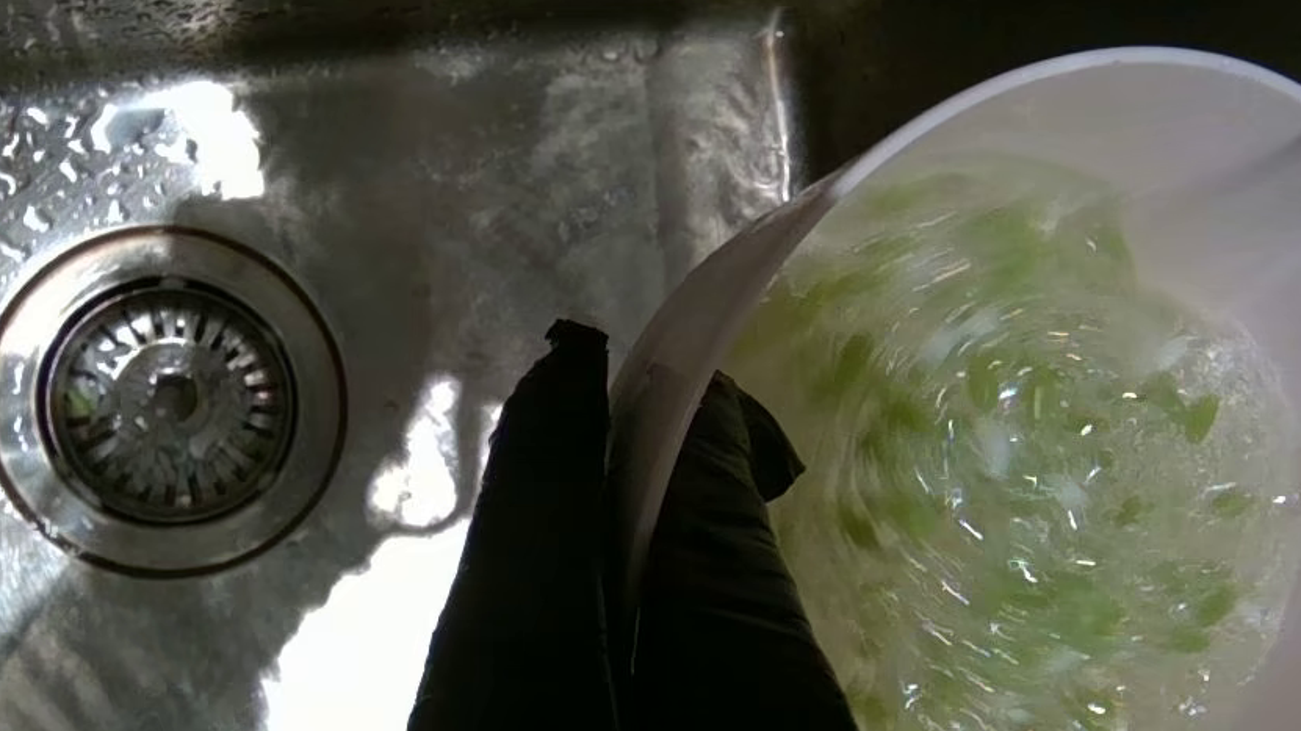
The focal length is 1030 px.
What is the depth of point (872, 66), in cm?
31.9
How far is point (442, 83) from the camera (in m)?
0.35
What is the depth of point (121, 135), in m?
0.33
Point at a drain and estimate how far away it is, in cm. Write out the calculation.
Position in the image: (157, 368)
Edge pixels: (162, 229), (162, 573)
Size in the image = 573 - 229 = 344 px
Real size ≈ 11.7 cm
Depth = focal length · real size / size in the image = 1030 · 11.7 / 344 = 35.0 cm
